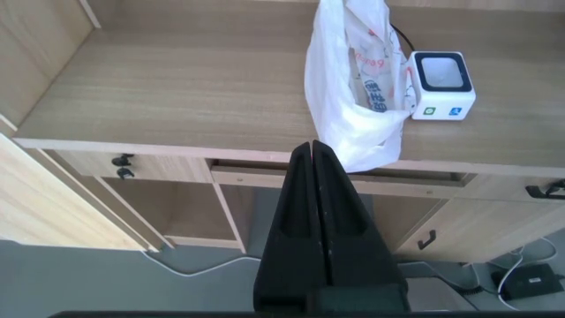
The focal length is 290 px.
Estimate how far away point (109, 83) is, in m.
0.571
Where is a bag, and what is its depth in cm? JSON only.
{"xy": [357, 129], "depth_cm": 37.9}
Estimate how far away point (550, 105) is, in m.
0.542
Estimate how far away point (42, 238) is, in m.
0.946
